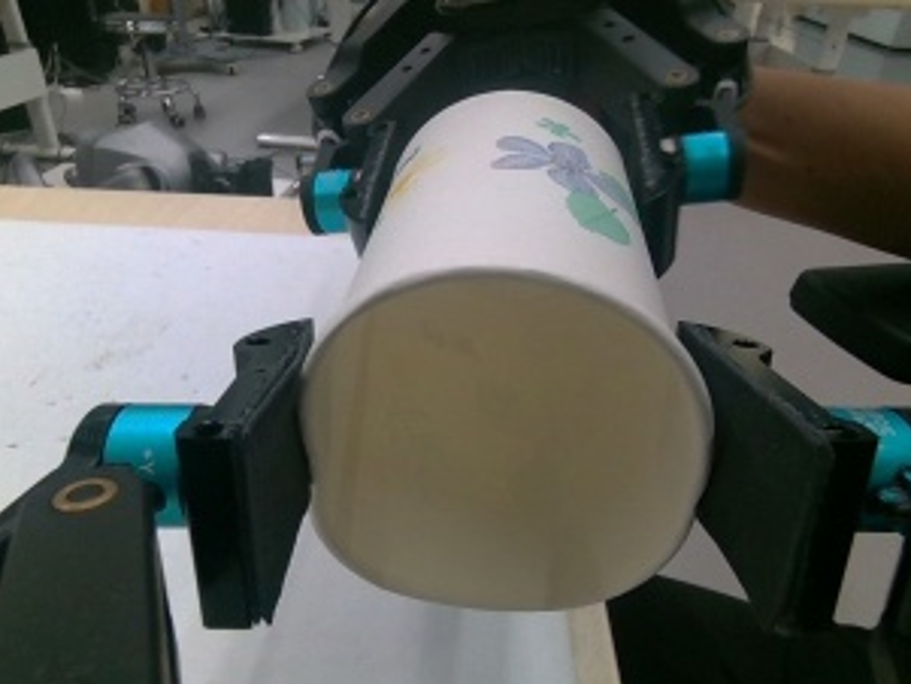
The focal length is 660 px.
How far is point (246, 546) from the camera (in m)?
0.074
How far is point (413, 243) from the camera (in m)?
0.083
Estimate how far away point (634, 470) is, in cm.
8.3
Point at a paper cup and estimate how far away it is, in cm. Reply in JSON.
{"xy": [509, 413], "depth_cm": 8.2}
